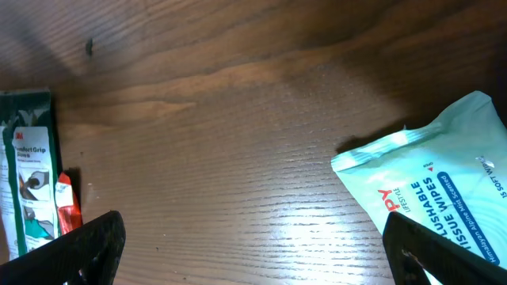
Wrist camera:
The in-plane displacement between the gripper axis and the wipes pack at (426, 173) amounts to 9.2cm right and 0.0cm up.
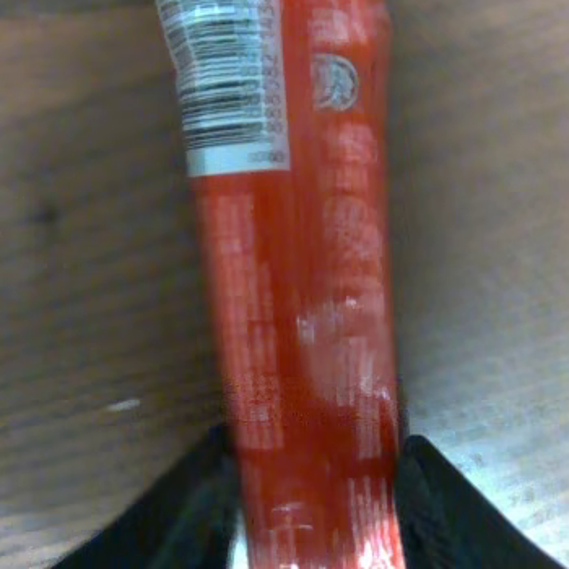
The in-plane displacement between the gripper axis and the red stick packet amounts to 0.2cm left and 6.9cm up.
